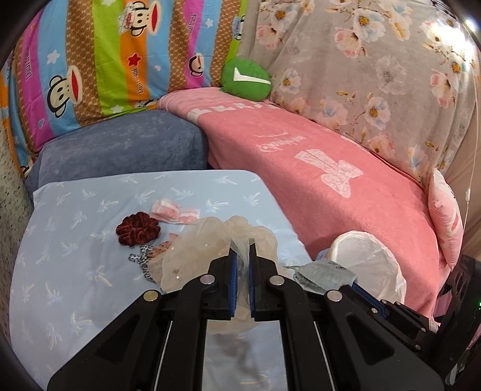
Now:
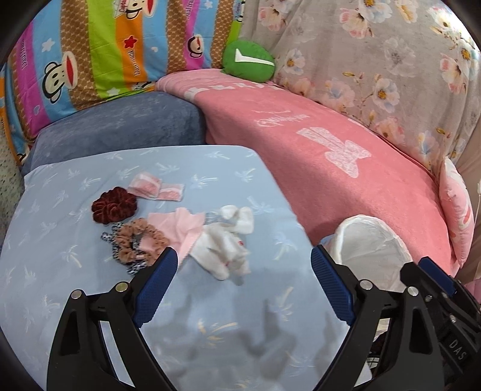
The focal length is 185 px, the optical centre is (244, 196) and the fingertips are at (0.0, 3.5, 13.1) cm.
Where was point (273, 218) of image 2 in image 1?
[278, 238]
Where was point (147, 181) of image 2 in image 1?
[168, 207]
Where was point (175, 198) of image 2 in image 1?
[194, 222]
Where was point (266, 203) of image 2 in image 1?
[272, 224]
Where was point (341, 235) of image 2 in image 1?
[336, 249]
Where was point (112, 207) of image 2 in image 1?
[139, 231]
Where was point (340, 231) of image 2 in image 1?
[335, 246]
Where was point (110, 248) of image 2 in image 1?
[140, 269]
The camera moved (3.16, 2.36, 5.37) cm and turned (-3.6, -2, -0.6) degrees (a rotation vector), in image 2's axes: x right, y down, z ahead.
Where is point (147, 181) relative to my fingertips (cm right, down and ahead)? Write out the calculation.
Same point in image 1: (168, 207)
Lens distortion: too large to triangulate
Depth by eye: about 27.9 cm
Right of the camera: about -16.3 cm
Down from the camera: about -2.5 cm
From the fingertips = (right, down, depth) - fingertips = (-16.3, -2.5, 27.9) - (0.0, 3.5, 13.1) = (-16.3, -6.0, 14.8) cm
Between the fingers? no
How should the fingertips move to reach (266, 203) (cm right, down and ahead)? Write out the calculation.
Same point in image 1: (272, 224)
Lens distortion: small
Without the rotation = (272, 224) rotated by (3.6, 2, 0.6) degrees = (278, 213)
Shift in x = 278 - 266 = 12 px
Pixels from centre = 278 - 244 = 34 px
Depth = (focal length * move right - pixels from centre * move ahead) / shift = (185 * 3.16 - 34 * 5.37) / 12 = (584.6 - 182.58) / 12 = 402.02 / 12 = 33.5 cm
Right of the camera = (x - centre x) * depth / focal length = (266 - 244) * 33.5 / 185 = 4.0 cm
Down from the camera = (y - centre y) * depth / focal length = (203 - 196) * 33.5 / 185 = 1.3 cm
From the fingertips = (right, down, depth) - fingertips = (4.0, 1.3, 33.5) - (0.0, 3.5, 13.1) = (4.0, -2.2, 20.4) cm
Between the fingers? no
